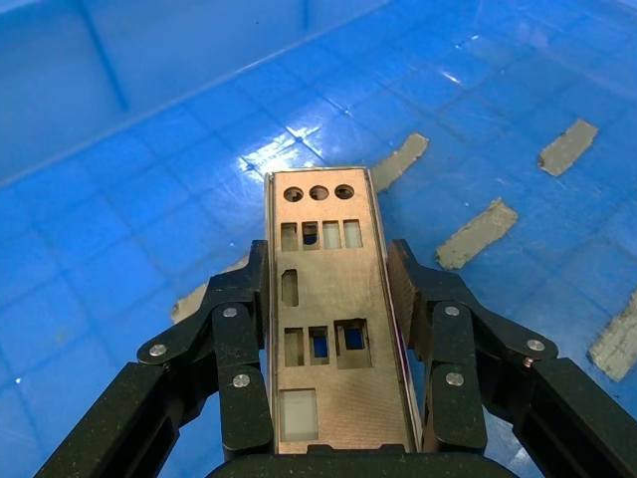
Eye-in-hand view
Input: If you stretched a string from point (233, 416) straight to the tray floor at pixel (66, 224), how long would it be?
A) 10.5 inches B) 5.3 inches C) 2.7 inches
Output: B)
Input: What's the length of the vector from point (257, 21) to point (437, 427)?
A) 38.4 inches B) 17.8 inches C) 8.2 inches
Output: C)
Input: what is distance of the tray floor at pixel (66, 224) to the camera
A) 6.9 inches B) 11.8 inches
Output: A)
Input: Okay, point (437, 427) versus point (257, 21): which one's closer to the camera?
A) point (257, 21) B) point (437, 427)
Output: B)
Input: Compute the depth of point (335, 434) in camera coordinates.
A) 8.9 inches B) 5.1 inches
Output: B)
